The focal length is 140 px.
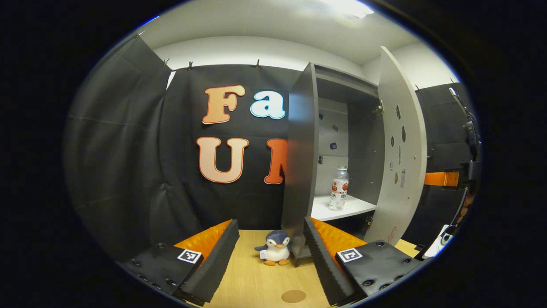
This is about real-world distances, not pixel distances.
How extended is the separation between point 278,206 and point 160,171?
83.0 cm

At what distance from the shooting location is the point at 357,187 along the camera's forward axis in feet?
2.13

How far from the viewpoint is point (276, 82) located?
0.95 m

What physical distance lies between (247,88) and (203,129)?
45.1 centimetres

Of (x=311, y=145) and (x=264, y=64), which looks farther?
(x=264, y=64)

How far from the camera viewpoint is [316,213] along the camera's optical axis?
1.556 feet

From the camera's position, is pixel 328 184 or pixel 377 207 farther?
pixel 328 184

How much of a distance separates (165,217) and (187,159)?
0.48 metres

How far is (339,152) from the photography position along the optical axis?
758 millimetres

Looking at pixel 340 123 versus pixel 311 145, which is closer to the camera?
pixel 311 145

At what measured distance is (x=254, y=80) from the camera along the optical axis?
0.92 metres

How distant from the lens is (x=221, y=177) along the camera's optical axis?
0.83 m

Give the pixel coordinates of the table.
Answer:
(253, 277)

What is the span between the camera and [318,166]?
0.74 m

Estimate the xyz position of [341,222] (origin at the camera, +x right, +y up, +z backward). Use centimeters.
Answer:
(41.2, -47.0, -69.3)

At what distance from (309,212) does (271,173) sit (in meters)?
0.48

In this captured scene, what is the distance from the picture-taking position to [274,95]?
0.94 metres

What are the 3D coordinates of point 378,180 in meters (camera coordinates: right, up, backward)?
(0.479, -0.136, -0.503)
